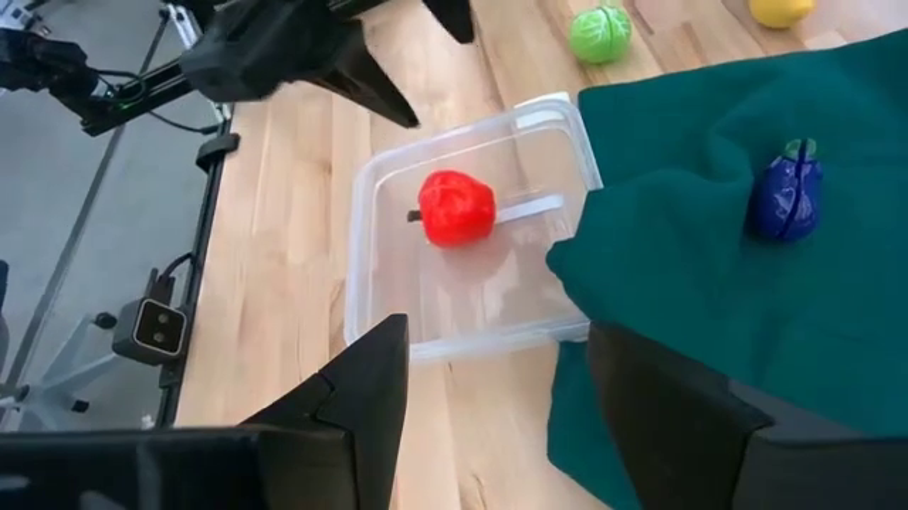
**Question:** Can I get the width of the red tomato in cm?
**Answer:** About 6 cm.

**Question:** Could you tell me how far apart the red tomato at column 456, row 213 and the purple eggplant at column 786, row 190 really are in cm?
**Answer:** About 20 cm.

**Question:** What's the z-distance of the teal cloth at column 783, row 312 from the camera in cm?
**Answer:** About 26 cm.

